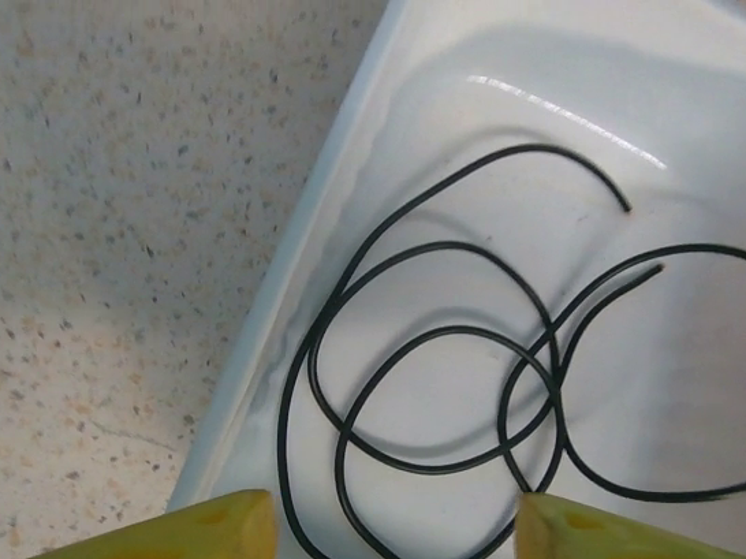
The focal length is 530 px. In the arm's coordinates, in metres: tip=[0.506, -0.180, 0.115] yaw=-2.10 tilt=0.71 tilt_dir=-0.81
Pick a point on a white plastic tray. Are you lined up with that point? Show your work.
White plastic tray: at (689, 103)
Spot straight below the gripper: (333, 481)
Offset right in the picture ≈ 0.125 m
Offset up in the picture ≈ 0.138 m
Picture right, in the arm's axes = (cos(yaw), sin(yaw)) = (cos(-2.10), sin(-2.10)) = (-0.505, -0.863)
Picture up, in the arm's axes = (-sin(yaw), cos(yaw)) = (0.863, -0.505)
Move = offset right × picture right + offset up × picture up = 0.125 × (-0.505, -0.863) + 0.138 × (0.863, -0.505) = (0.056, -0.178) m
Target = tip + move = (0.506, -0.180) + (0.056, -0.178) = (0.562, -0.358) m
Distance to move = √(0.056² + (-0.178)²) = 0.187 m
Lined up (within 0.02 m)? 0.187 ≥ 0.02, so no
